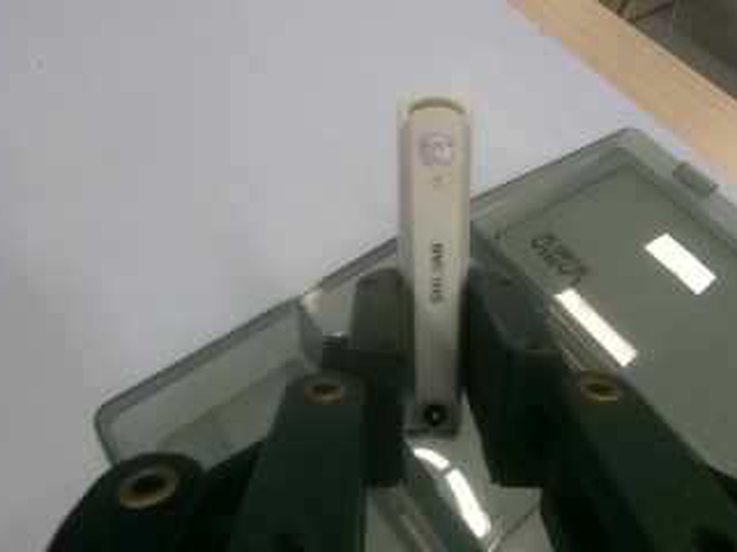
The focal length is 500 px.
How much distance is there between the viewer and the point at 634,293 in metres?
0.210

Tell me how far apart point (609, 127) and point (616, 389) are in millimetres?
244

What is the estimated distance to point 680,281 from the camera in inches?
8.47

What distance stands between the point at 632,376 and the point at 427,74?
18.9 centimetres

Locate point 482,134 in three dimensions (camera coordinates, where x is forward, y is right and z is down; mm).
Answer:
(258, 59, -74)

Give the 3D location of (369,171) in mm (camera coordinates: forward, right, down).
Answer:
(240, 1, -50)

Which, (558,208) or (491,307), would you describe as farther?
(558,208)

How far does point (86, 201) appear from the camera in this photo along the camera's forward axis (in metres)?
0.220

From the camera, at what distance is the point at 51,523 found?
157 mm

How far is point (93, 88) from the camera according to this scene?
254 mm

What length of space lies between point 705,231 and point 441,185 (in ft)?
0.685

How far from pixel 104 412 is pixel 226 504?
3.54 inches

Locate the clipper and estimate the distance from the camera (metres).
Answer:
(434, 231), 0.082 metres

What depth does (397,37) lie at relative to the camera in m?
0.294

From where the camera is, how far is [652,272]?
216mm

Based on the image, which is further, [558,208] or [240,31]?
[240,31]

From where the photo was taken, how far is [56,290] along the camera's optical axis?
0.197 metres

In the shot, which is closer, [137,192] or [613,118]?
[137,192]
